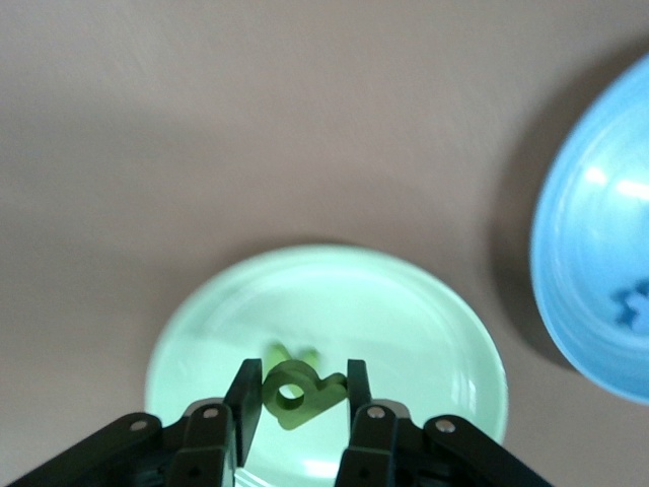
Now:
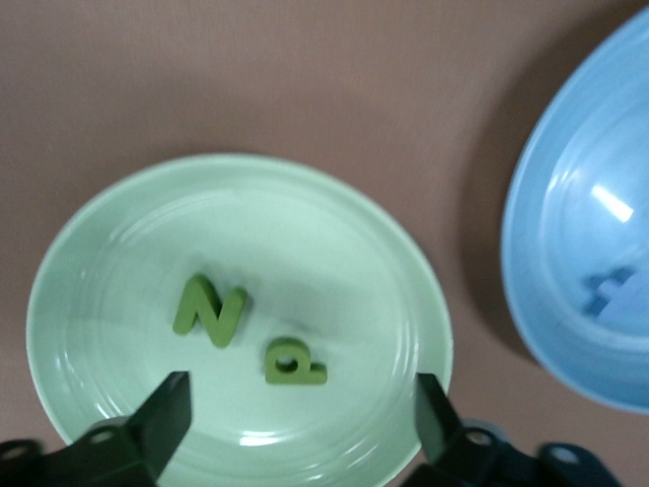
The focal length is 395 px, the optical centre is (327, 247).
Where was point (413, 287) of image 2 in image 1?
[461, 328]
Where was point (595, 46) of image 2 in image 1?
[584, 101]
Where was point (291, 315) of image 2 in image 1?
hidden
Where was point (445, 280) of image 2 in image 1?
[487, 314]
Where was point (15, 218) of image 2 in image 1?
[124, 320]
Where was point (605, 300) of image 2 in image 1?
[635, 311]
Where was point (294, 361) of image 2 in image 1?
hidden
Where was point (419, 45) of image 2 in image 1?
[432, 128]
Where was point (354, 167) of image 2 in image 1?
[394, 235]
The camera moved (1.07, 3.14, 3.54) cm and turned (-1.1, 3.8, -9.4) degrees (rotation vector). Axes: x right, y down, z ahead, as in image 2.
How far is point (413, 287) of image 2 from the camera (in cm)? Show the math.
In image 1: (461, 328)
Lens distortion: small
Without the rotation = (461, 328) rotated by (1.1, -3.8, 9.4) degrees = (418, 337)
Disparity in y = 337 - 287 = 50 px
Pixels from centre = 337 - 247 = 90 px
Depth = (focal length · move down - pixels from centre · move ahead) / disparity = (395 · 3.14 - 90 · 3.54) / 50 = (1240.3 - 318.6) / 50 = 921.7 / 50 = 18.4 cm
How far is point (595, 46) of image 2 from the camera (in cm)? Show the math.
In image 1: (584, 101)
Lens distortion: small
Without the rotation = (584, 101) rotated by (1.1, -3.8, 9.4) degrees = (570, 139)
Disparity in y = 139 - 46 = 93 px
Pixels from centre = 139 - 247 = -108 px
Depth = (focal length · move down - pixels from centre · move ahead) / disparity = (395 · 3.14 - (-108) · 3.54) / 93 = (1240.3 - (-382.32)) / 93 = 1622.62 / 93 = 17.4 cm
